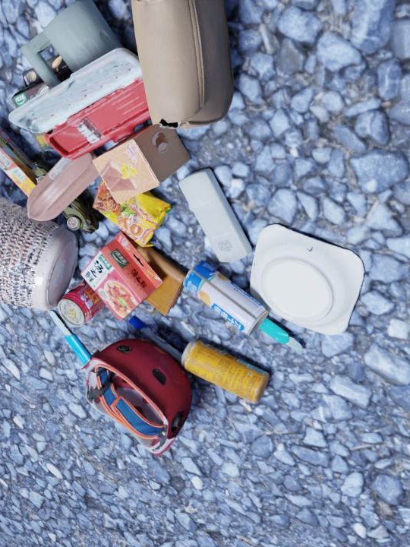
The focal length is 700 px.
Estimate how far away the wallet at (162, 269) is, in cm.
121.2
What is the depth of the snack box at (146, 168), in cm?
103.7
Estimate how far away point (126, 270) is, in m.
1.171
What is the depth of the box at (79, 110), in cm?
97.9
